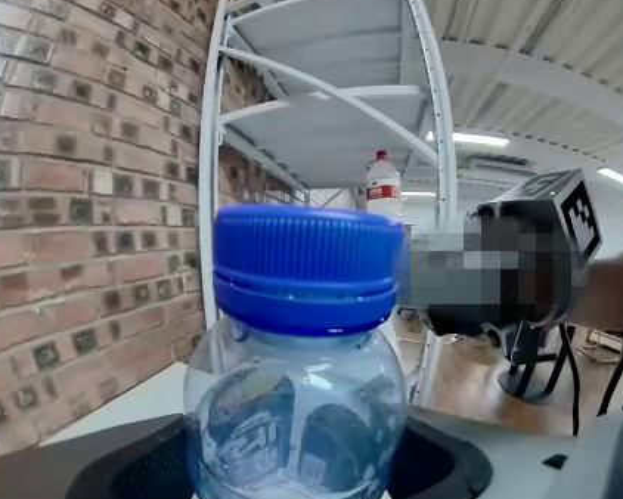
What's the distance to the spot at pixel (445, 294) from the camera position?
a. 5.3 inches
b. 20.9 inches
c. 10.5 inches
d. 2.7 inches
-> a
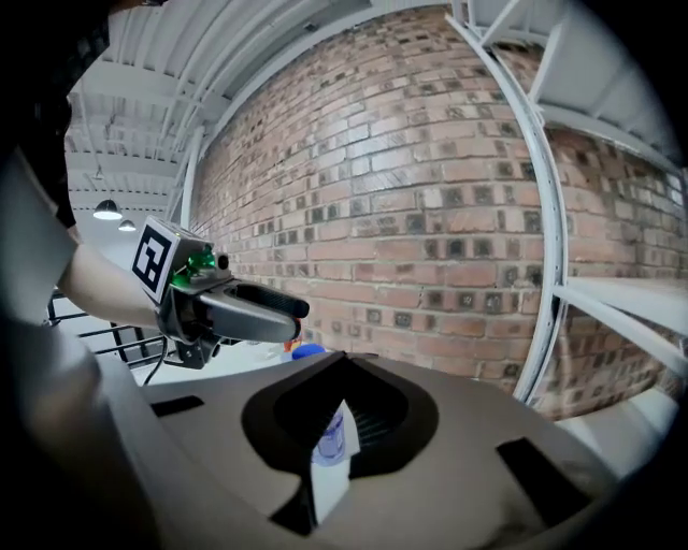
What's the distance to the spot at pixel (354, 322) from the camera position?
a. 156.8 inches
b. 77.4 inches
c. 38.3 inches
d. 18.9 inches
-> d
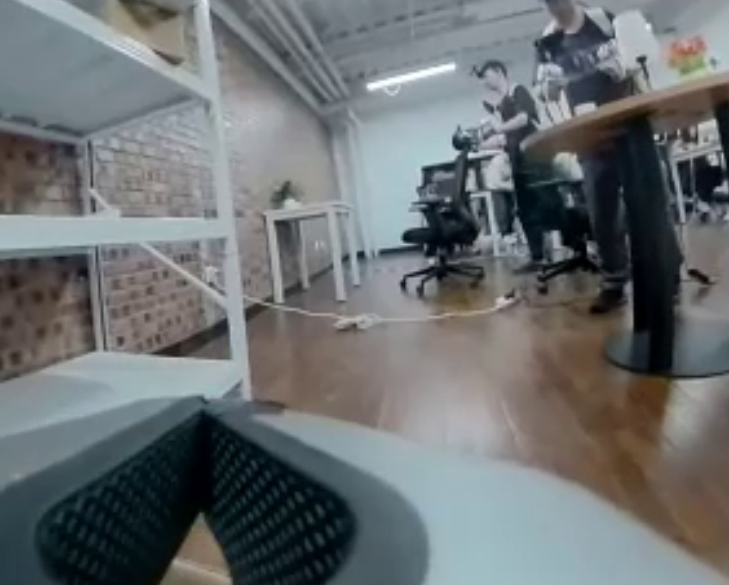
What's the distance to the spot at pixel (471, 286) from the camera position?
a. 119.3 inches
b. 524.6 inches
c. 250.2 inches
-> a
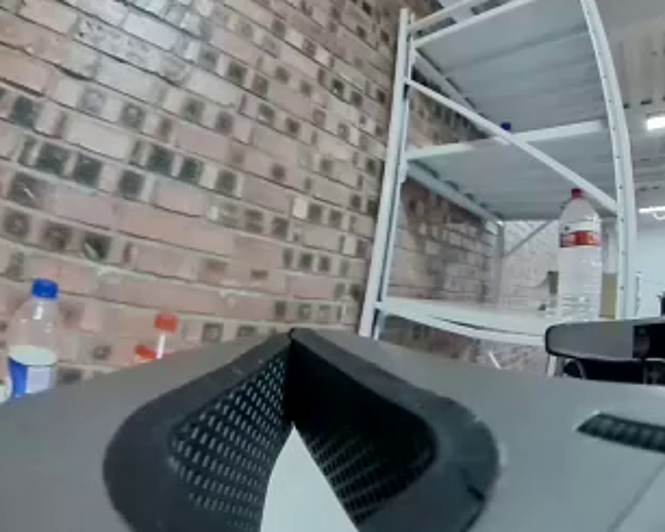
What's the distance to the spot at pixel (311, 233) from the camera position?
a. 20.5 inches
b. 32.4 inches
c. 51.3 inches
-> b
